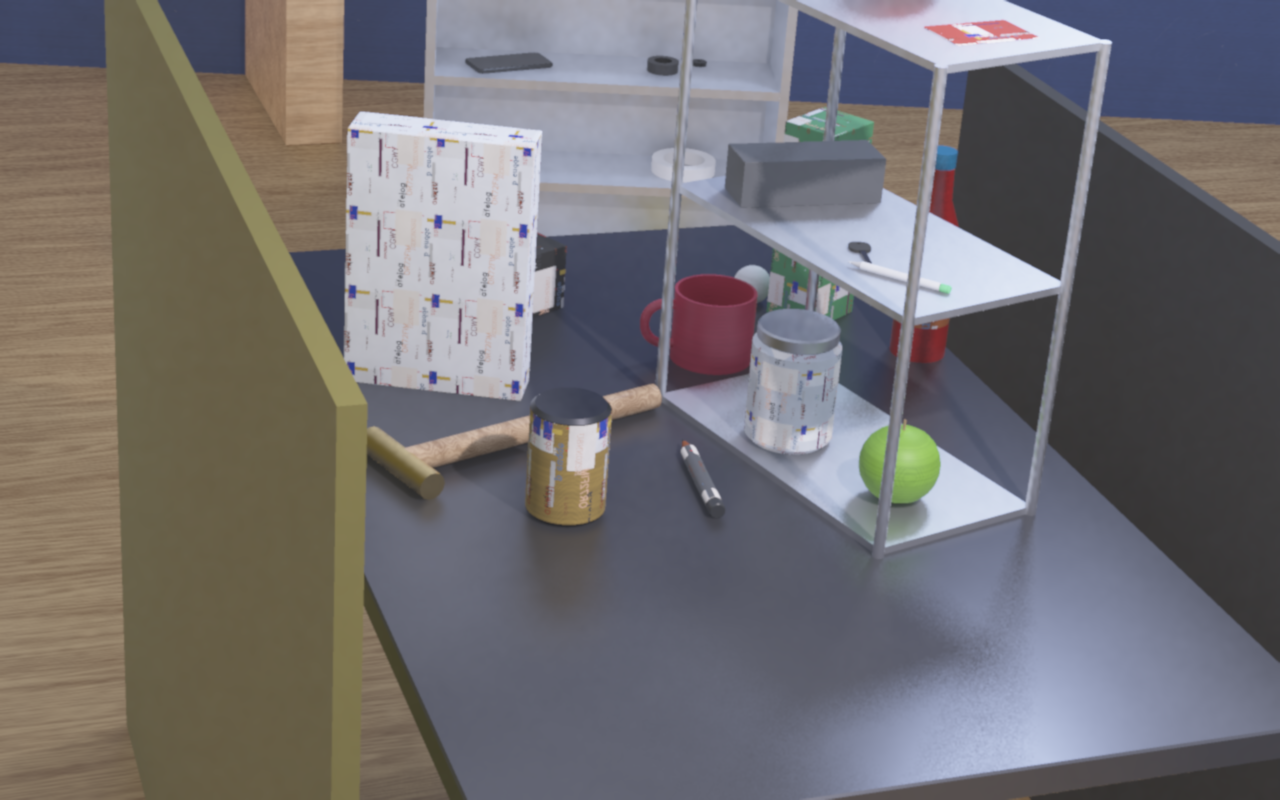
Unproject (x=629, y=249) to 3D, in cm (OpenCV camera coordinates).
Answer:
(-1.2, -17.7, 276.1)

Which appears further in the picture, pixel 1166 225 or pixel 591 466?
pixel 1166 225

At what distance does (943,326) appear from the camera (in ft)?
8.26

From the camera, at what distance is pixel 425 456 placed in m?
2.21

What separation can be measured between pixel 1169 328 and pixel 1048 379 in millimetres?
385

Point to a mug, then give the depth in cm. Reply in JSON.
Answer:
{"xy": [709, 324], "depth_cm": 243.7}

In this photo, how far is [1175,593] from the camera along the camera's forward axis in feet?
6.92

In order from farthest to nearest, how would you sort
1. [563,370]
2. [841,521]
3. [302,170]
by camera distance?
[302,170] > [563,370] > [841,521]

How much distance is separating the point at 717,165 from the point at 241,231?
8.355 ft

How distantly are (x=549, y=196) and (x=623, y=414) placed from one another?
202.5cm

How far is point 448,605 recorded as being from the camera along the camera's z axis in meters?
2.00

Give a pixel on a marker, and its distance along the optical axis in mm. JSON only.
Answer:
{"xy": [702, 480], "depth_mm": 2211}

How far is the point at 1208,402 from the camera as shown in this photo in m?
2.44

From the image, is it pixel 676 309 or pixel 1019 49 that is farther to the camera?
pixel 676 309

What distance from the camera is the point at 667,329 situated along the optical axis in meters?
2.36

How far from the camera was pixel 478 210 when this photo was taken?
2289 millimetres

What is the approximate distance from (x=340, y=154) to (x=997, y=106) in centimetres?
222.0

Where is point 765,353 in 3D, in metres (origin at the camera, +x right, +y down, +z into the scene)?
(0.120, -0.045, 2.252)

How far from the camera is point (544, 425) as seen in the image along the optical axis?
2100 millimetres
